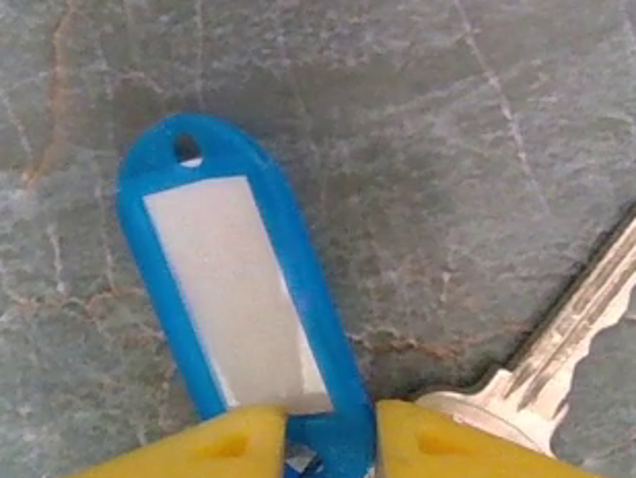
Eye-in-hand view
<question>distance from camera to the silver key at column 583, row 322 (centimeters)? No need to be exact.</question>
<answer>10</answer>
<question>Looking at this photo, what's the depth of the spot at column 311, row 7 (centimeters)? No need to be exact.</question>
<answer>9</answer>
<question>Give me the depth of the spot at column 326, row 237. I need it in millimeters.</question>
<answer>97</answer>
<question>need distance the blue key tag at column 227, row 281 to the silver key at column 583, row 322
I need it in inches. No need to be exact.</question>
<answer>2</answer>
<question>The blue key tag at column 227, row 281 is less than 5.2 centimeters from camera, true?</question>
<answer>No</answer>
